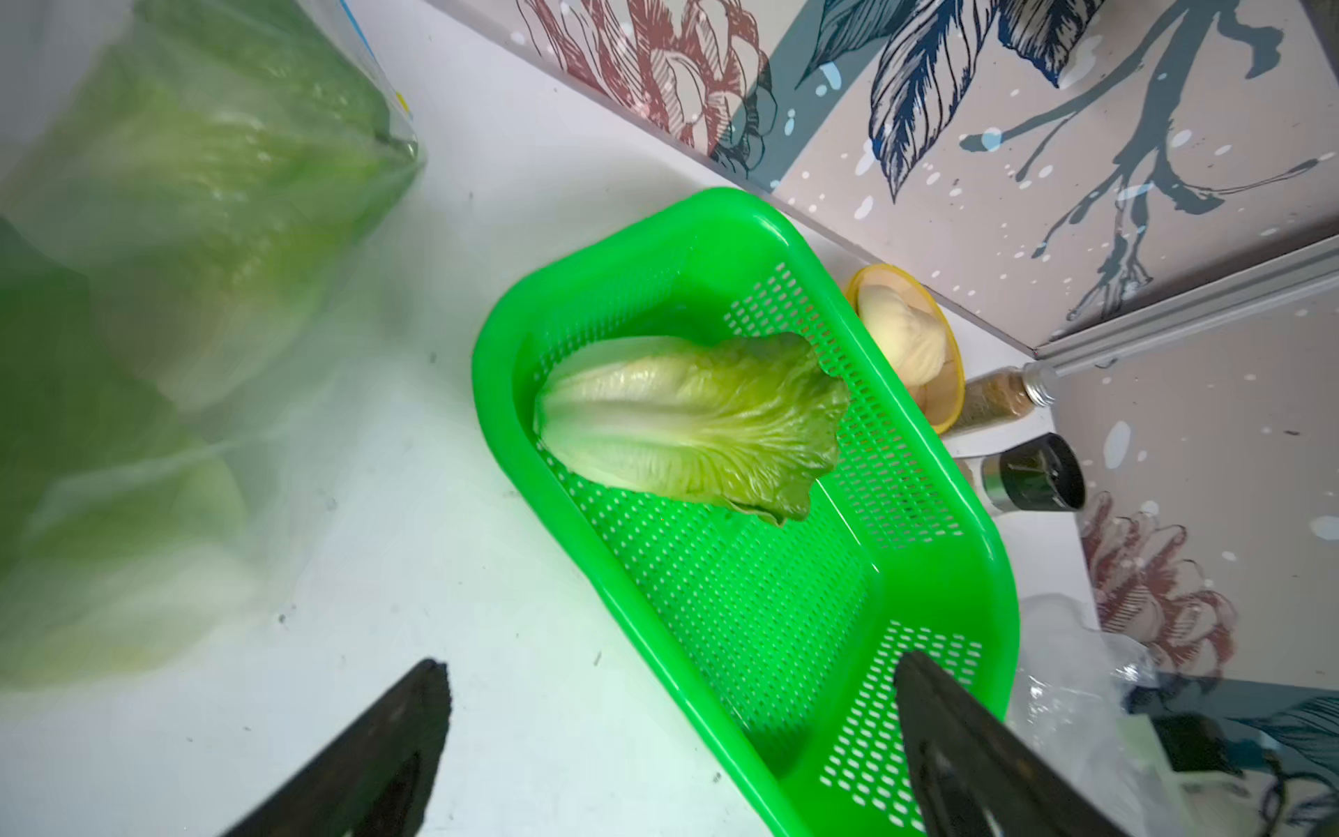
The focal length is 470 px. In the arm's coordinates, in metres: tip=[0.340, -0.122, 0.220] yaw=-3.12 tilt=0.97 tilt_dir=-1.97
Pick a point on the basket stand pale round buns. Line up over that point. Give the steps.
Basket stand pale round buns: pixel (902, 329)
Where the gripper would land: (478, 635)
Gap right in the image ≈ 0.293 m
Gap up in the image ≈ 0.219 m
Image right, in the arm's axes = (cos(yaw), sin(yaw)) = (cos(-3.12), sin(-3.12)) = (-1.000, -0.022)
Image up, in the arm's axes = (-sin(yaw), cos(yaw)) = (0.022, -1.000)
Move = gap right × image right + gap up × image up = 0.293 × (-1.000, -0.022) + 0.219 × (0.022, -1.000) = (-0.288, -0.225) m
New position = tip + move = (0.340, -0.122) + (-0.288, -0.225) = (0.052, -0.347) m
Distance to move = √((-0.288)² + (-0.225)²) = 0.365 m
Lined up before the move (within 0.02 m)? 0.365 ≥ 0.02, so no
